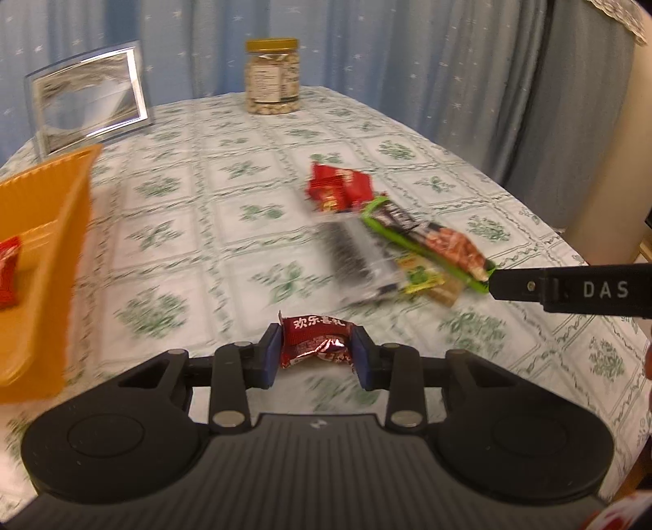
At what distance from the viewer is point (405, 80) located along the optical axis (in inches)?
30.77

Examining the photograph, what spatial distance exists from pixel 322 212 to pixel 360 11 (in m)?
0.775

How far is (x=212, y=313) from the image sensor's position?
18.1 centimetres

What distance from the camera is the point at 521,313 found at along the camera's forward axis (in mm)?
189

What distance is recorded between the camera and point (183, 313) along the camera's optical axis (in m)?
0.179

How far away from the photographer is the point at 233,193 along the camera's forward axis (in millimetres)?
284

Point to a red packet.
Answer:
(8, 271)

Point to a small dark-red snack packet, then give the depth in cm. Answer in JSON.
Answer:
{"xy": [316, 341], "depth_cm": 14.7}

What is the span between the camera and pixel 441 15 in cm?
67.5

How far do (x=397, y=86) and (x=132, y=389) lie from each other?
980 mm

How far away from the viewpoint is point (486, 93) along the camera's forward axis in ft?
3.025

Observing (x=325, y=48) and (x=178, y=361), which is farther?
(x=325, y=48)

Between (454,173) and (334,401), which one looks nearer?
(334,401)

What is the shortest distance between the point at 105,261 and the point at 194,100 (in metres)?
0.529

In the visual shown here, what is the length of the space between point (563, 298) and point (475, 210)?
0.206 metres

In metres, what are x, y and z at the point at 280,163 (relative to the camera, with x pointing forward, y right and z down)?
(0.332, -0.043, -0.107)

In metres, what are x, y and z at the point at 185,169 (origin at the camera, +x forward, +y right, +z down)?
(0.317, -0.153, -0.102)

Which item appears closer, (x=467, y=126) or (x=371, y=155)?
(x=371, y=155)

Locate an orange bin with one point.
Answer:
[41, 228]

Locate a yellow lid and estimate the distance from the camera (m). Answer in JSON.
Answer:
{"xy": [272, 45], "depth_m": 0.406}

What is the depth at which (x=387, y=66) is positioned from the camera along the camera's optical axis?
787 millimetres
